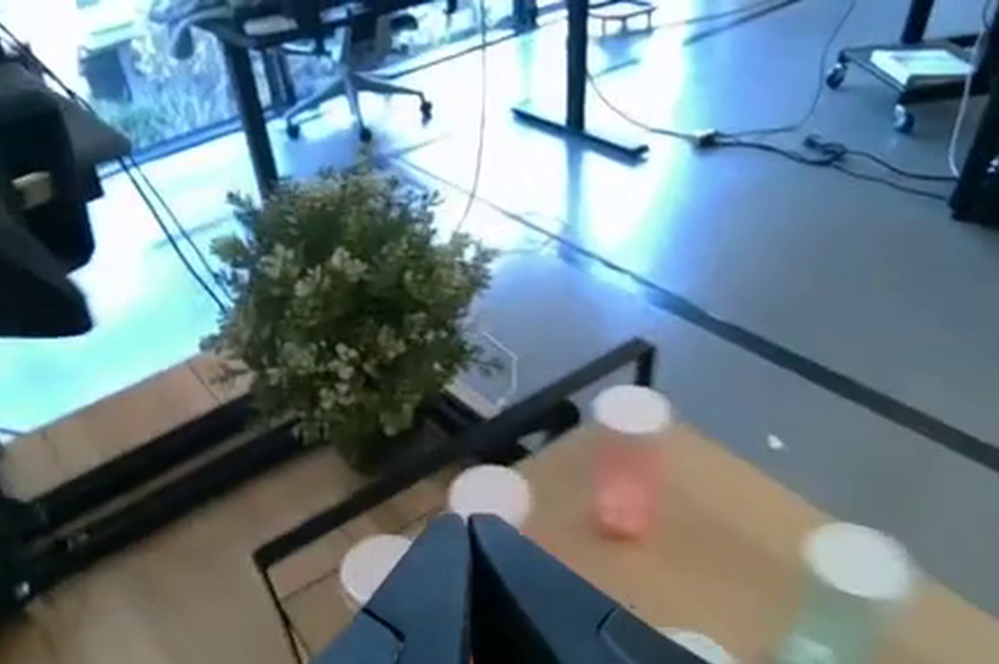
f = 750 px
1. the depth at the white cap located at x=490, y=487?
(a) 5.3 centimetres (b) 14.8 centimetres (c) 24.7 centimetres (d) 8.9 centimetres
(c)
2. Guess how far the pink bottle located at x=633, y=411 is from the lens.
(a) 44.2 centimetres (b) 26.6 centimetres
(b)
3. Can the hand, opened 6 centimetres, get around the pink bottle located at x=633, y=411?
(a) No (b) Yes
(b)
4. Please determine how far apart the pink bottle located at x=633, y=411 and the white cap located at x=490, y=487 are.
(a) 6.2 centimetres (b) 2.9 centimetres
(a)
